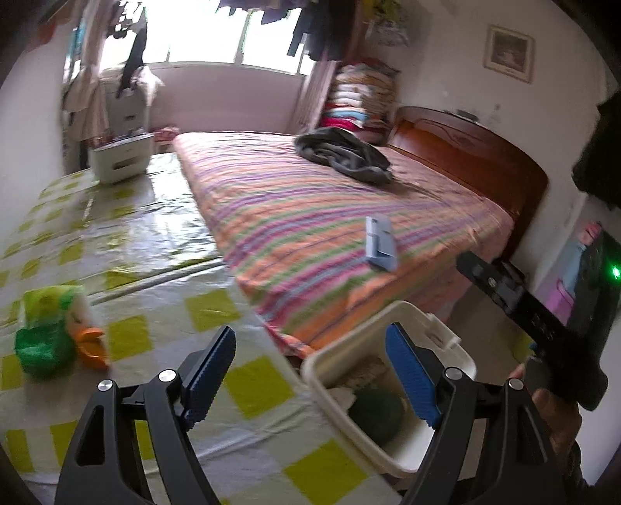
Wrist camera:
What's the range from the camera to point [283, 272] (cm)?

Maybe 35.0 centimeters.

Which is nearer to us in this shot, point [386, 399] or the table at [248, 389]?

The table at [248, 389].

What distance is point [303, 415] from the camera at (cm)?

18.9 centimeters.

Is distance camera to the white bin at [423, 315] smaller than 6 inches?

No

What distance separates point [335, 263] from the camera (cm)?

37.3 centimeters, roughly.

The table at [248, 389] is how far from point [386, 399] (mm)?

Around 234 millimeters, point to point.

